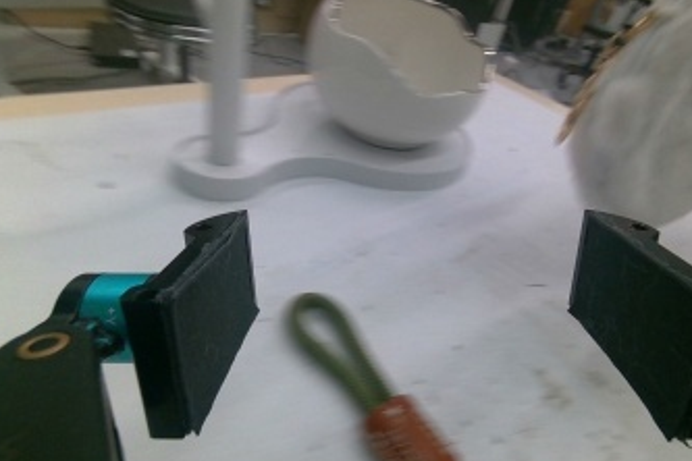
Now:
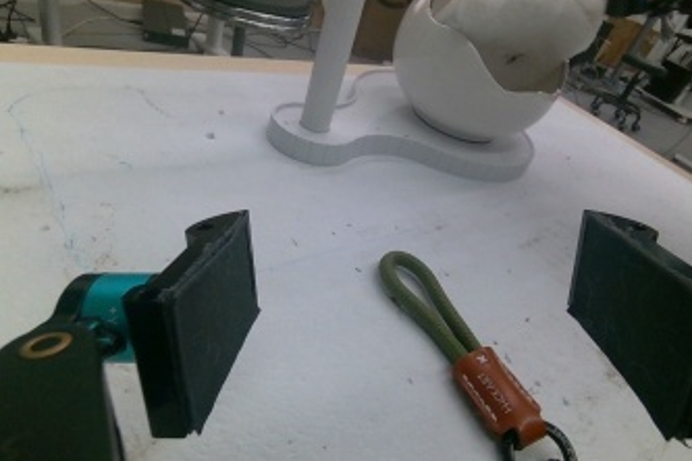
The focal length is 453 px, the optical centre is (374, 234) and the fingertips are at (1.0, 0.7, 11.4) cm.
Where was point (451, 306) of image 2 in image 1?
[369, 348]
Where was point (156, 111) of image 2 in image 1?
[44, 165]
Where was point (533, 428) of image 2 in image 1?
out of view
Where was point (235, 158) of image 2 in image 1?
[134, 208]
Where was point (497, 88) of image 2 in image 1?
[414, 93]
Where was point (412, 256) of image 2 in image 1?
[326, 295]
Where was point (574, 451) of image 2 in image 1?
out of view
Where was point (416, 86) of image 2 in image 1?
[334, 99]
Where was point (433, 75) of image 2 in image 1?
[347, 87]
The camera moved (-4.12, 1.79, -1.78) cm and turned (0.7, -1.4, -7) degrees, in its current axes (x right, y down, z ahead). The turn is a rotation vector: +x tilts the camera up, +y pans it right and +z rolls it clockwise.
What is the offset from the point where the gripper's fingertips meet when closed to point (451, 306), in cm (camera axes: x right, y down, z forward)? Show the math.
In image 1: (369, 348)
Lens distortion: small
Corrected for the turn = (369, 348) rotated by (-0.7, 1.4, 7) degrees = (366, 353)
Shift in x = 366 - 451 = -85 px
Pixels from centre = 366 - 374 = -8 px
Depth = (focal length * move right - pixels from centre * move ahead) / shift = (453 * (-4.12) - (-8) * (-1.78)) / (-85) = (-1866.36 - 14.24) / (-85) = -1880.6 / (-85) = 22.1 cm
Right of the camera = (x - centre x) * depth / focal length = (451 - 374) * 22.1 / 453 = 3.8 cm
Down from the camera = (y - centre y) * depth / focal length = (306 - 234) * 22.1 / 453 = 3.5 cm
From the fingertips = (right, down, depth) - fingertips = (3.8, 3.5, 22.1) - (1.0, 0.7, 11.4) = (2.8, 2.8, 10.7) cm
Between the fingers? no
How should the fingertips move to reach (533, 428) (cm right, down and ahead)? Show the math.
In image 1: out of view, so can't triangulate
Depth ~ 16.7 cm
Right of the camera = (x - centre x) * depth / focal length = (533 - 374) * 16.7 / 453 = 5.9 cm
Down from the camera = (y - centre y) * depth / focal length = (428 - 234) * 16.7 / 453 = 7.2 cm
From the fingertips = (right, down, depth) - fingertips = (5.9, 7.2, 16.7) - (1.0, 0.7, 11.4) = (4.9, 6.5, 5.3) cm
Between the fingers? no
